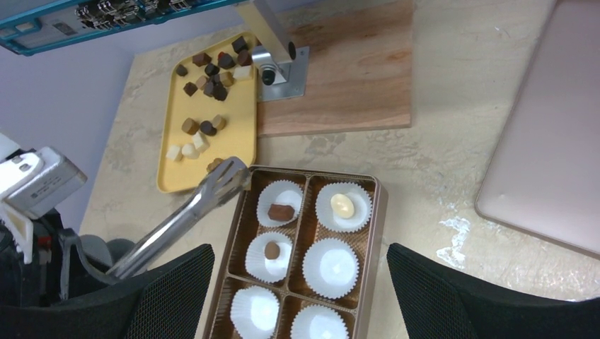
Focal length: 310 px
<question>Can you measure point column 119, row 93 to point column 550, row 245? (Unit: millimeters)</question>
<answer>roughly 928mm</answer>
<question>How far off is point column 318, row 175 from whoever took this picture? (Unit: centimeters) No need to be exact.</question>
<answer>The camera is 42cm from point column 318, row 175.</answer>
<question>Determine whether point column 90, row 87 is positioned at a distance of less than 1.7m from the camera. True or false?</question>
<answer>True</answer>
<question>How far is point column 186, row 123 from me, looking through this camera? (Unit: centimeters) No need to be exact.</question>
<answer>58cm.</answer>
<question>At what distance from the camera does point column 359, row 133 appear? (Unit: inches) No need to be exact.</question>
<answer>About 18in from the camera.</answer>
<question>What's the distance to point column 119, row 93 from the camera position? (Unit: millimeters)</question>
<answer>795mm or so.</answer>
